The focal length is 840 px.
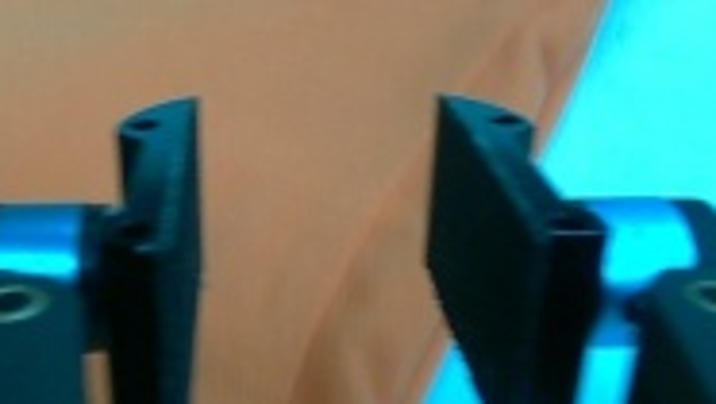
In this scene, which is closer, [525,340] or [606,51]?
[525,340]

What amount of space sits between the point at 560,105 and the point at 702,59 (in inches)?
1.56

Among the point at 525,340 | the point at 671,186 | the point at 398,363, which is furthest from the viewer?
the point at 671,186

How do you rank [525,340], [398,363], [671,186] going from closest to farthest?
1. [525,340]
2. [398,363]
3. [671,186]

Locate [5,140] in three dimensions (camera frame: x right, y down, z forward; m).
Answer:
(-0.083, -0.015, 0.188)

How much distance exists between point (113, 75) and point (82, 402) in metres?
0.15

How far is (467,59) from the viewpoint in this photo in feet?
0.68

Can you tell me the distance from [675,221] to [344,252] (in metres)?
0.09

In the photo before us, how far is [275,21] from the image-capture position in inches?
8.39

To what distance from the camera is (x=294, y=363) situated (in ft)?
0.53

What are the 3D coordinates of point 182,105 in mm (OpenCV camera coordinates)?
(-23, -13, 110)

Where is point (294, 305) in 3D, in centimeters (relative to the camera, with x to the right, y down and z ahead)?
(-1.3, 2.1, 16.8)

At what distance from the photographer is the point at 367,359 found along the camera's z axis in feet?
0.53

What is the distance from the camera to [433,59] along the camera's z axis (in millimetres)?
206

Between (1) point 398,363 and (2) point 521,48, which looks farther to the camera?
(2) point 521,48

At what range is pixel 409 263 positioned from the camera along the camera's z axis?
0.17 meters

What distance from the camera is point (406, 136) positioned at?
0.19 m

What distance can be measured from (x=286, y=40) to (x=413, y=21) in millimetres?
32

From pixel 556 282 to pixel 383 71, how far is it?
0.13m

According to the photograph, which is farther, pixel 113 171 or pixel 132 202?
pixel 113 171

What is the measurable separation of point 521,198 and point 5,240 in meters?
0.05

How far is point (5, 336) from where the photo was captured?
68 mm

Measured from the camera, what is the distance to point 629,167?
193 mm
